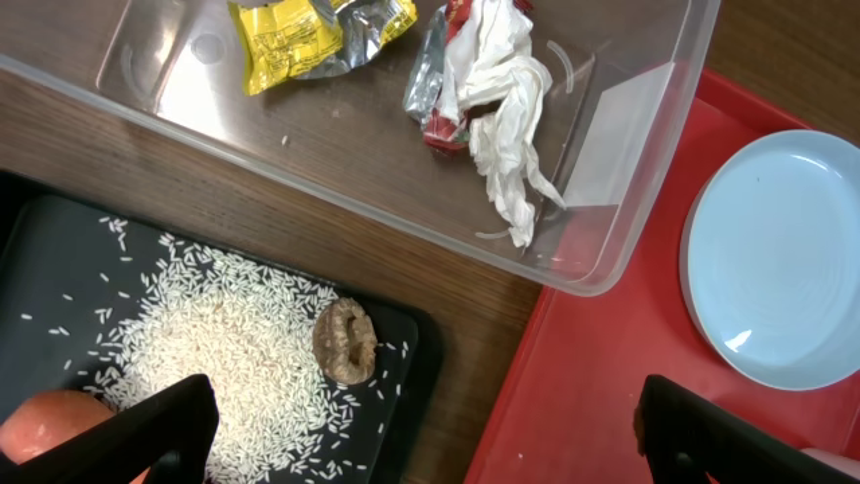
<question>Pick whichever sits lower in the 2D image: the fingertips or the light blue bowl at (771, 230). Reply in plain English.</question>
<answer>In the 2D image, the fingertips appear lower than the light blue bowl at (771, 230).</answer>
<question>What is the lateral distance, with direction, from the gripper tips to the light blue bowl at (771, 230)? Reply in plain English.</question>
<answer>The left/right gap between the gripper fingers and the light blue bowl measures 0.259 m to the right.</answer>
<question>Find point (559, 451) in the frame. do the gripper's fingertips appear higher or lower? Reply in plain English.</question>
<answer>The gripper's fingertips are higher in the frame.</answer>
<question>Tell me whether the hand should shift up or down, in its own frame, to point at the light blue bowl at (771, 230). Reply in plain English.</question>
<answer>To aim directly at the light blue bowl at (771, 230), the end effector must shift, in its own frame, down.</answer>
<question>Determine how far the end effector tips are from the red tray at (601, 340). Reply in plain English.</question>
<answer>The distance separating the red tray from the fingertips is 0.247 m.</answer>
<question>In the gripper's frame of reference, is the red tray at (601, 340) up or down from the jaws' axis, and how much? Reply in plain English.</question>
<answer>The TCP, moving up or down in the gripper's own frame to center on the red tray at (601, 340), needs to go 0.125 m down.</answer>
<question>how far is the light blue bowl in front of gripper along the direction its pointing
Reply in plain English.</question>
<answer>The along-axis distance from the fingertips to the light blue bowl works out to 0.228 m.</answer>
